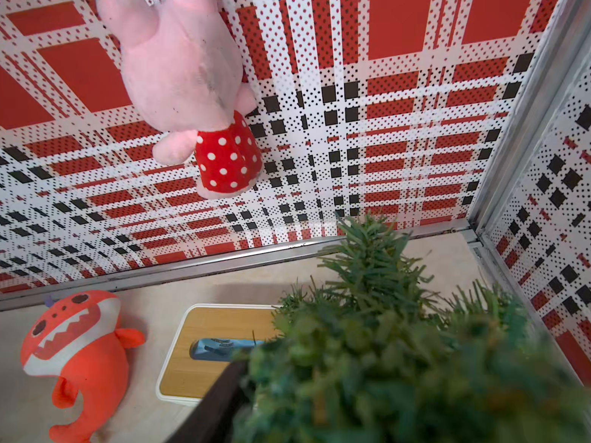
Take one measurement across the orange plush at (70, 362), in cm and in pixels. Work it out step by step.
Physical size ~ 16.6 cm
Edge pixels: (25, 339), (125, 390)
Size in pixels = sqrt((125 - 25)**2 + (390 - 339)**2) = 112 px
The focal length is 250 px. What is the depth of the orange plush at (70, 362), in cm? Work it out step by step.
Distance from the camera = focal length * physical size / size in pixels = 250 * 16.6 / 112 = 37.1 cm
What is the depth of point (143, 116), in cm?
24.0
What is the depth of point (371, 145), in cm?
41.5
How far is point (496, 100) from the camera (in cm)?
37.0
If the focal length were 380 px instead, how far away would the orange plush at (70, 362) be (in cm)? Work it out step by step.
Distance from the camera = focal length * physical size / size in pixels = 380 * 16.6 / 112 = 56.3 cm
